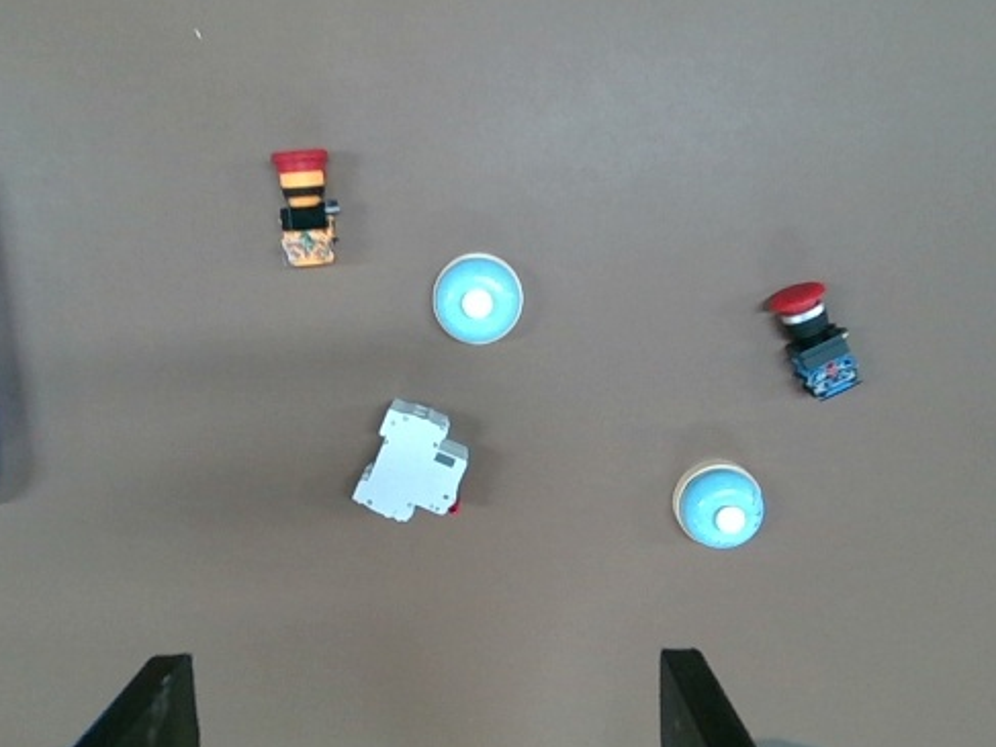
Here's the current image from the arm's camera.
1. Would a move to the left bring the gripper in line with the blue bell near (479, 297)? Write 1 for yes and 0 for no.
0
2. Relative to the claw's center line in the wrist camera, how far up or down is the blue bell near (479, 297)? (Unit: centimetres)
7.0 up
3. How much more forward travel do the fingers need to be level with the blue bell near (479, 297)? (Unit: centimetres)
37.7
